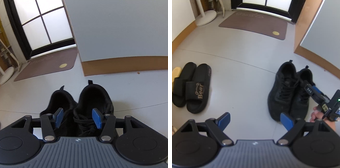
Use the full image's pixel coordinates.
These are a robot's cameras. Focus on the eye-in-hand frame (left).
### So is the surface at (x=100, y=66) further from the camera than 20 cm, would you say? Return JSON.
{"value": true}

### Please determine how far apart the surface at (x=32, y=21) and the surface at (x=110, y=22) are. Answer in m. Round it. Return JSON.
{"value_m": 0.85}

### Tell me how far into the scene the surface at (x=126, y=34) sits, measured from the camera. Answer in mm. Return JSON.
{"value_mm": 325}

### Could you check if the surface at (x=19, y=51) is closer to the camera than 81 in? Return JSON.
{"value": true}

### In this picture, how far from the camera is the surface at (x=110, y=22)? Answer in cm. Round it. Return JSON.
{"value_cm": 30}

